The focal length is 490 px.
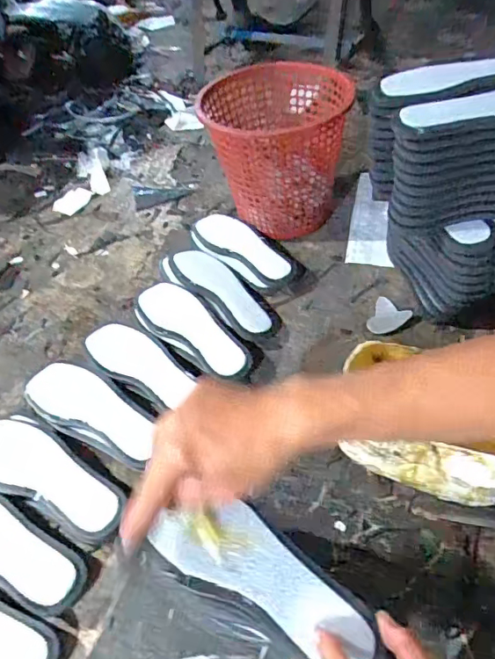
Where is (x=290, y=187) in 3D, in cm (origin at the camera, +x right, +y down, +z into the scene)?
(7.5, -24.8, 83.9)

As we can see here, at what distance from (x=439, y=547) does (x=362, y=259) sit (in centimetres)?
49.0

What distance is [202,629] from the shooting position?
51.2 centimetres

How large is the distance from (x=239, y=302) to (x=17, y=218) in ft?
1.97

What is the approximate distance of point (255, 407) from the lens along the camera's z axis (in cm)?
34.5

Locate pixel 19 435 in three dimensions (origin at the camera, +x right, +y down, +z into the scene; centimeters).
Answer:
(-30.0, 13.9, 66.3)

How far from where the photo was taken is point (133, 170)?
1.16 metres

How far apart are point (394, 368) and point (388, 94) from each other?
450 mm

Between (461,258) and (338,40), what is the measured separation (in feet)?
3.02

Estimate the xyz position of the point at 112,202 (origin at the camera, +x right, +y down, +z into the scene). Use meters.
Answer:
(-0.293, -0.278, 1.063)

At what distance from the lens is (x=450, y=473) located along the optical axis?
20.74 inches

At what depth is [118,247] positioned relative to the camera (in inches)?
38.22

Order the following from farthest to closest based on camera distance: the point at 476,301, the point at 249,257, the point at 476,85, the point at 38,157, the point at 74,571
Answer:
the point at 38,157, the point at 249,257, the point at 476,301, the point at 476,85, the point at 74,571

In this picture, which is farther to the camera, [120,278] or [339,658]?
[120,278]

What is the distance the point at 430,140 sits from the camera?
1.845 feet

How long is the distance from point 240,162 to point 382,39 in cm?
89.1

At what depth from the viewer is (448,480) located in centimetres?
53.2

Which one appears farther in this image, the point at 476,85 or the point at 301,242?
the point at 301,242

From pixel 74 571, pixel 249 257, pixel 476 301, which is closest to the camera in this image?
pixel 74 571

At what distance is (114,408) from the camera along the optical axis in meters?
0.67

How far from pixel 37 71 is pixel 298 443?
1.33m

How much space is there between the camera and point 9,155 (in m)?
1.18
